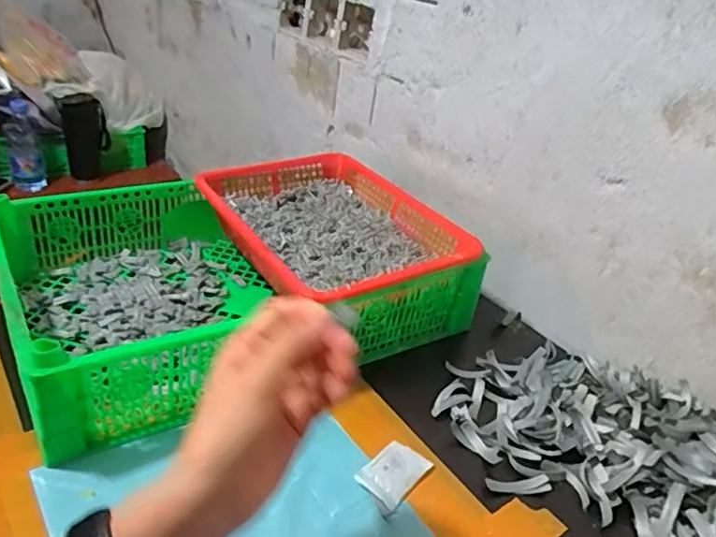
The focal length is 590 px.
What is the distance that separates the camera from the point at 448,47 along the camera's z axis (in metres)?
0.74

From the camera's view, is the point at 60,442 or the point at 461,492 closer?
the point at 60,442

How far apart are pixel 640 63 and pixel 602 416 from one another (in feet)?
1.11

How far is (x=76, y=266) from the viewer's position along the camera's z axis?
65.3cm

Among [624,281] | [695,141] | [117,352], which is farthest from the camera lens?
[624,281]

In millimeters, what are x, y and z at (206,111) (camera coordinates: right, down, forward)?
(-356, -368, 1351)

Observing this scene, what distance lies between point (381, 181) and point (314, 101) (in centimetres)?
29.4

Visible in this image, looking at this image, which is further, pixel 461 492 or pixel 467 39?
pixel 467 39

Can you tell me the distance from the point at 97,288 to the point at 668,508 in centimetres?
56.8

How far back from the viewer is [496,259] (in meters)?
0.75

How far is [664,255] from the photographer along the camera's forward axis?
23.37 inches

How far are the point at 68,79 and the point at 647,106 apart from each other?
118.0 cm

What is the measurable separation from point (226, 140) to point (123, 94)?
31.5cm

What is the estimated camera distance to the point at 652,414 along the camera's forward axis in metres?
0.55

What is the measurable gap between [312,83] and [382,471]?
70.2cm

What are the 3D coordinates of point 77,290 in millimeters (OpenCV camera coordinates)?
(-303, 24, 612)

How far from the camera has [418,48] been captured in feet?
2.59

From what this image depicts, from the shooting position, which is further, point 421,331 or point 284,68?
point 284,68

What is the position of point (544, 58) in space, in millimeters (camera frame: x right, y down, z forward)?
(199, -226, 643)

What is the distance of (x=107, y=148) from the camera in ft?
4.59

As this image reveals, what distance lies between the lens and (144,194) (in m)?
0.66

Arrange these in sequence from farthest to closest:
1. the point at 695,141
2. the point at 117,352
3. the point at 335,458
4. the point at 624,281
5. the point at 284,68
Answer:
the point at 284,68 > the point at 624,281 > the point at 695,141 > the point at 335,458 > the point at 117,352

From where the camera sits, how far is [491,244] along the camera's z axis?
75.3 cm
